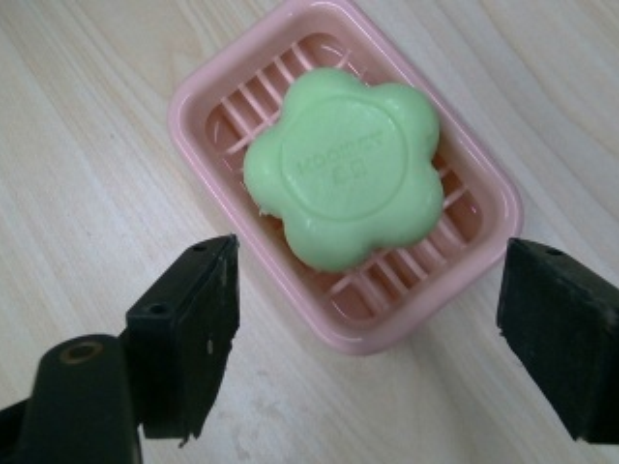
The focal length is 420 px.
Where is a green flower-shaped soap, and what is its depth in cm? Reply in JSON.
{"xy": [345, 178], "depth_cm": 12.5}
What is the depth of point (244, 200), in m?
0.153
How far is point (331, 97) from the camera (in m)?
0.129
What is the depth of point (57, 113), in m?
0.195
